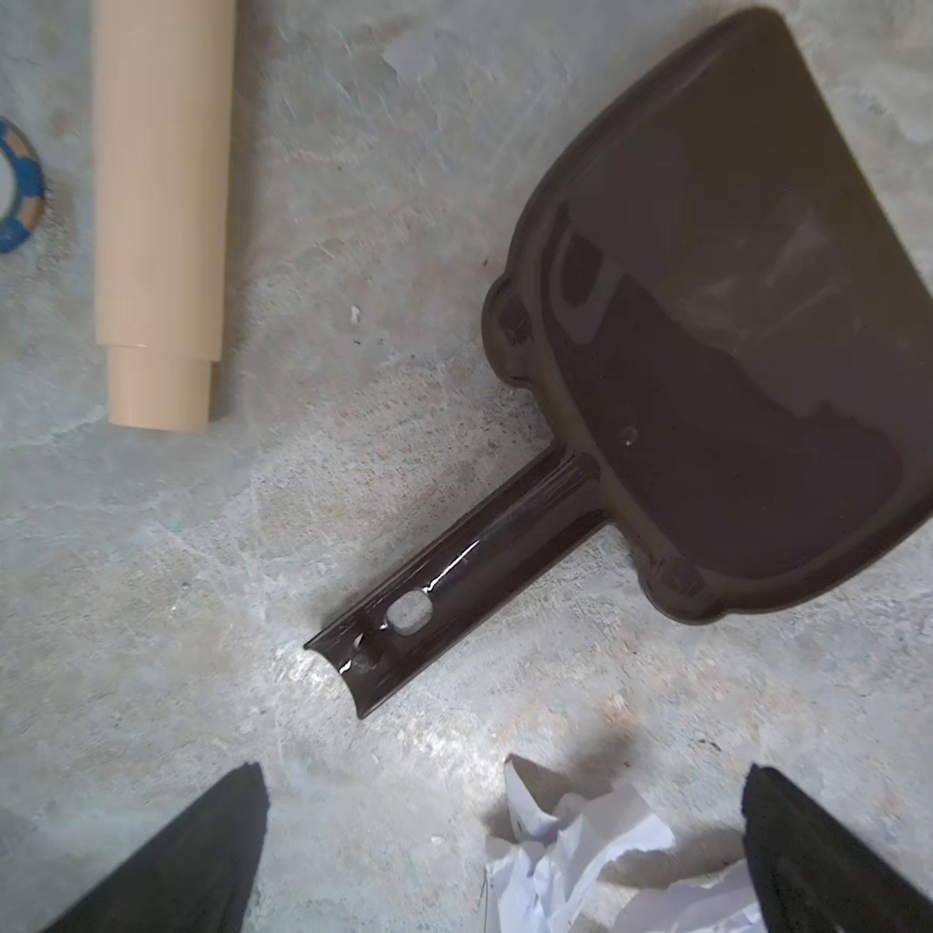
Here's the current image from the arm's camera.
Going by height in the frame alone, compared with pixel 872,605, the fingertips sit lower.
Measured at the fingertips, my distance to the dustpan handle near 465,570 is 3.4 inches.
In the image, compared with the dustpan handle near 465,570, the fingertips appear lower.
